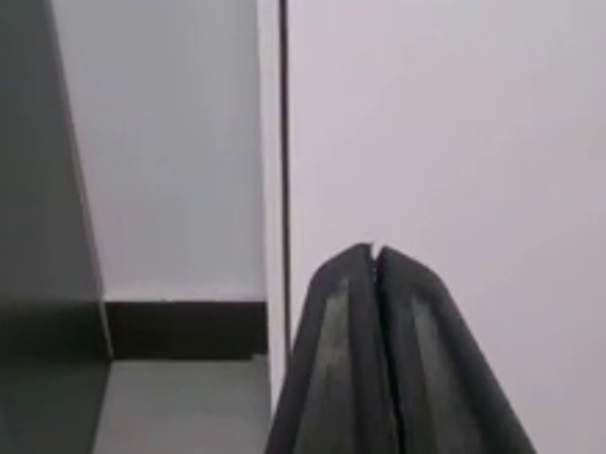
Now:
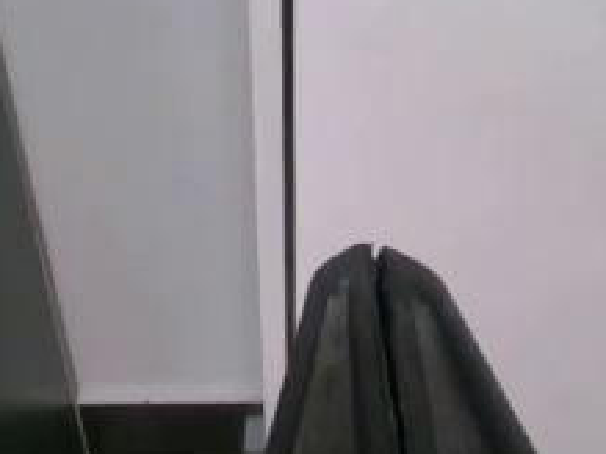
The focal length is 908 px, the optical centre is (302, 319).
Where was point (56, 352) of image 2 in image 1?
[87, 258]
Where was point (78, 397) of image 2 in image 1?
[104, 294]
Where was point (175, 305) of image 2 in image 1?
[188, 210]
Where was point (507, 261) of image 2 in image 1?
[447, 91]
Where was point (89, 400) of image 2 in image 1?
[114, 297]
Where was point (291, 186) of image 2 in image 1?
[283, 28]
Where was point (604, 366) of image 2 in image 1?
[527, 185]
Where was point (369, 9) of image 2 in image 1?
out of view
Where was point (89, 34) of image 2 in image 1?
out of view
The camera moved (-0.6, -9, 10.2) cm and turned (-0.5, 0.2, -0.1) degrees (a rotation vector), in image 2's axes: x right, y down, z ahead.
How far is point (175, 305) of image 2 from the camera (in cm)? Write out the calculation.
In image 1: (188, 210)
Lens distortion: small
Corrected for the turn = (188, 210) rotated by (0.5, -0.2, 0.1) degrees = (185, 202)
Disparity in y = 202 − 305 = -103 px
Pixels from centre = 202 − 319 = -117 px
Depth = (focal length × move down − pixels from centre × move ahead) / disparity = (908 × (-9) − (-117) × 10.2) / (-103) = (-8172 − (-1193.4)) / (-103) = -6978.6 / (-103) = 67.8 cm
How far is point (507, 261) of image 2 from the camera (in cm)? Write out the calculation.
In image 1: (447, 91)
Lens distortion: small
Corrected for the turn = (447, 91) rotated by (0.5, -0.2, 0.1) degrees = (444, 83)
Disparity in y = 83 − 261 = -178 px
Pixels from centre = 83 − 319 = -236 px
Depth = (focal length × move down − pixels from centre × move ahead) / disparity = (908 × (-9) − (-236) × 10.2) / (-178) = (-8172 − (-2407.2)) / (-178) = -5764.8 / (-178) = 32.4 cm
